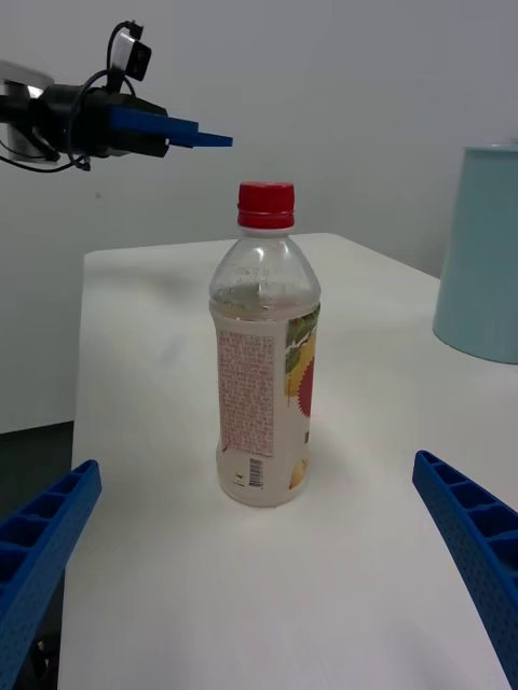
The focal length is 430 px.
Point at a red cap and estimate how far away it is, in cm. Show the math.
Position in the image: (256, 205)
Opposite edges: (239, 205), (294, 205)
Span in the image = 294 − 239 = 55 px
Actual span ≈ 3.0 cm
Depth = focal length × actual span ÷ span in the image = 430 × 3.0 ÷ 55 = 23.5 cm
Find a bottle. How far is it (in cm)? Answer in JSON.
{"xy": [264, 305], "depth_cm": 22.8}
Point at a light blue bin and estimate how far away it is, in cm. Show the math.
Position in the image: (477, 303)
Opposite edges: (475, 147), (475, 355)
Span in the image = 355 − 147 = 208 px
Actual span ≈ 22.6 cm
Depth = focal length × actual span ÷ span in the image = 430 × 22.6 ÷ 208 = 46.7 cm
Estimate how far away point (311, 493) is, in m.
0.304
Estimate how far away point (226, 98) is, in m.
1.332
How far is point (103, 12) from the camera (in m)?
1.129
